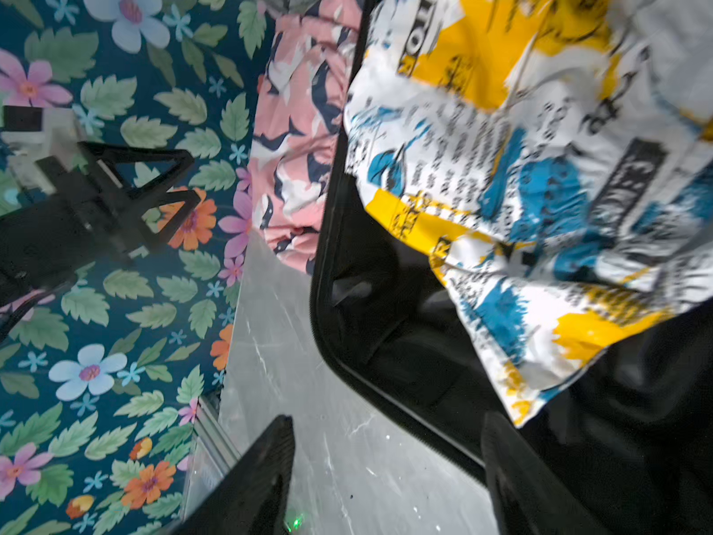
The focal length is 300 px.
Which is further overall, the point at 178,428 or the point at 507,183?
the point at 178,428

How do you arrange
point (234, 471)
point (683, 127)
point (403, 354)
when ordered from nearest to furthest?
point (234, 471) < point (683, 127) < point (403, 354)

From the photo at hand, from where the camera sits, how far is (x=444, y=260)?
212 millimetres

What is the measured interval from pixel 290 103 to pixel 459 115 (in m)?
0.303

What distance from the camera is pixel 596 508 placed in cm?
15.2

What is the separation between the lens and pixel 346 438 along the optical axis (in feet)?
1.282

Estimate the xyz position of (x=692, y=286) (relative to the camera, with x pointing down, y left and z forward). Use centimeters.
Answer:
(0.8, -15.3, 12.2)

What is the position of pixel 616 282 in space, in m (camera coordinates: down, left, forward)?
(0.008, -0.141, 0.149)

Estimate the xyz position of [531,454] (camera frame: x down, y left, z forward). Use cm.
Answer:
(4.4, -4.4, 7.3)

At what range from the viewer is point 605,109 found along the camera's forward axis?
0.152 m

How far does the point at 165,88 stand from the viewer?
0.472m

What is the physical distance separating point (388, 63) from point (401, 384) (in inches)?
8.25

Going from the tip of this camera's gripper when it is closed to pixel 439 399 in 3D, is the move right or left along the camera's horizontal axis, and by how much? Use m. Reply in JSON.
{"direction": "right", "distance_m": 0.052}

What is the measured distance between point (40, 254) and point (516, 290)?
0.336 metres

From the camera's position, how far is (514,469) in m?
0.068

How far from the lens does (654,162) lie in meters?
0.142

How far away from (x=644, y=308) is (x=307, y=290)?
37.2 centimetres

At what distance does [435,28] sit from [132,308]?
595mm

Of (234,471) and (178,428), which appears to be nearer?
(234,471)

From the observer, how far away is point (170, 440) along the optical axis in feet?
2.202

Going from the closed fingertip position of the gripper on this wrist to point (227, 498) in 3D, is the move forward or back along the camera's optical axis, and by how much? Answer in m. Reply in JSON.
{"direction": "back", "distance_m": 0.029}

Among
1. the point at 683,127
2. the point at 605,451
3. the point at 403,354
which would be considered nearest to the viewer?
the point at 683,127

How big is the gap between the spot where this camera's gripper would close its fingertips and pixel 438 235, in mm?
141

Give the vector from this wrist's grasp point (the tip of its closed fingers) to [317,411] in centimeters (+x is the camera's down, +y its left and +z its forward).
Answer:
(14.0, 6.0, 33.3)

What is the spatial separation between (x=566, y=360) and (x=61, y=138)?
1.288 feet

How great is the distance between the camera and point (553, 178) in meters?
0.170

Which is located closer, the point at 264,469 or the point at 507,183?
the point at 264,469
